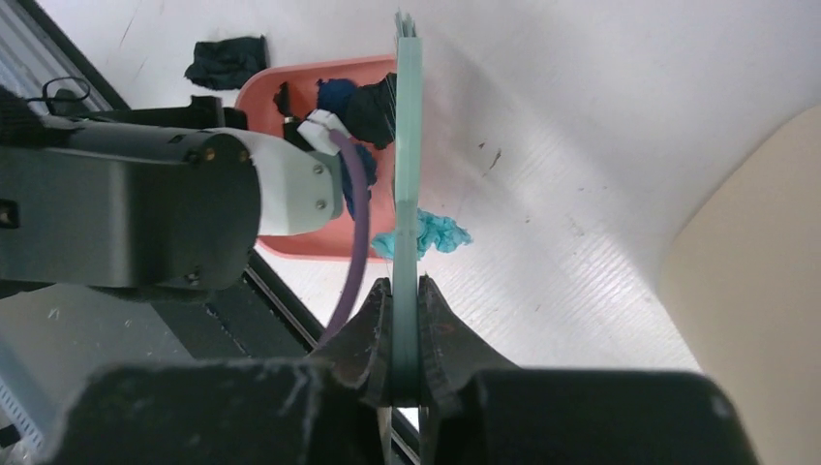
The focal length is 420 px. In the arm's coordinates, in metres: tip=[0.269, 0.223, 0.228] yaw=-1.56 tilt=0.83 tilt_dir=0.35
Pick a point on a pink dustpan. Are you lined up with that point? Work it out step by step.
Pink dustpan: pixel (326, 244)
Spot straight below the gripper: (498, 230)
Error right in the image ~ -0.131 m
Error up in the image ~ -0.012 m
Image right, in the arm's axes = (cos(yaw), sin(yaw)) = (cos(-1.56), sin(-1.56)) = (0.011, -1.000)
Image up, in the arm's axes = (-sin(yaw), cos(yaw)) = (1.000, 0.011)
Move = error right * image right + error up * image up = -0.131 * (0.011, -1.000) + (-0.012) * (1.000, 0.011) = (-0.013, 0.131) m
Target = tip + move = (0.269, 0.223) + (-0.013, 0.131) = (0.256, 0.354) m
Distance to move = sqrt((-0.013)**2 + 0.131**2) = 0.132 m
Lined up (within 0.02 m)? 0.132 >= 0.02, so no
